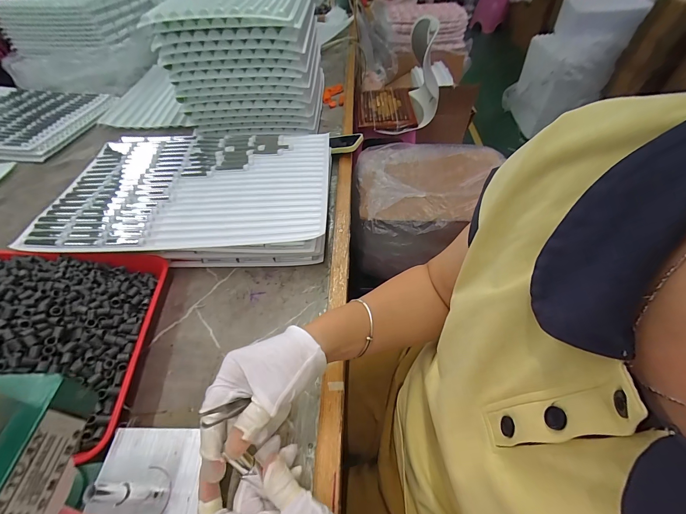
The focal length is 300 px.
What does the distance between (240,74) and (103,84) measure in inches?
25.85

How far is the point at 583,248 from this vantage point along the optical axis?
0.564 feet

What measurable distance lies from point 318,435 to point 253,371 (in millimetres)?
153

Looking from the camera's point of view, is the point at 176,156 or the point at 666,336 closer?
the point at 666,336

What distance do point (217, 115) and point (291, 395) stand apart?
72.3 centimetres

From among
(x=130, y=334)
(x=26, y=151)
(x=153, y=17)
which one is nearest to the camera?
(x=130, y=334)

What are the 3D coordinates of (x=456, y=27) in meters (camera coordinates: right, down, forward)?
(0.675, -1.363, 1.793)

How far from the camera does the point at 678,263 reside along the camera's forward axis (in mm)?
140

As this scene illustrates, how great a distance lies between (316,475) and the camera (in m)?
0.32

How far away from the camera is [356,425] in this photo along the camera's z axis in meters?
0.46

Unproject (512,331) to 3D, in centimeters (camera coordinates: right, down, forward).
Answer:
(11.7, 5.1, 20.8)

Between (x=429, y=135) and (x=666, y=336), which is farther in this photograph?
(x=429, y=135)

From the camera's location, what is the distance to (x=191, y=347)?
44.6cm

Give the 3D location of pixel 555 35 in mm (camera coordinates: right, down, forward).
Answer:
(1223, -1276, 1735)

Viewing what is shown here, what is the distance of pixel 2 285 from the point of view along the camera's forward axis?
0.41m

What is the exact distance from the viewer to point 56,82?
99.1 centimetres

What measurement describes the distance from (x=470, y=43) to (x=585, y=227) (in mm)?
2400

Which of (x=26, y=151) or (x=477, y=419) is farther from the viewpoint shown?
(x=26, y=151)

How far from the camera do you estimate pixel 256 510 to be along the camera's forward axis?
24.1 centimetres

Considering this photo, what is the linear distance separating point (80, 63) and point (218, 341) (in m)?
1.07

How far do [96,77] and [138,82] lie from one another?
0.386 ft

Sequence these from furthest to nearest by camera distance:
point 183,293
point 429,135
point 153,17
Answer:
1. point 429,135
2. point 153,17
3. point 183,293

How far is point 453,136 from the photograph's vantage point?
1.68 metres
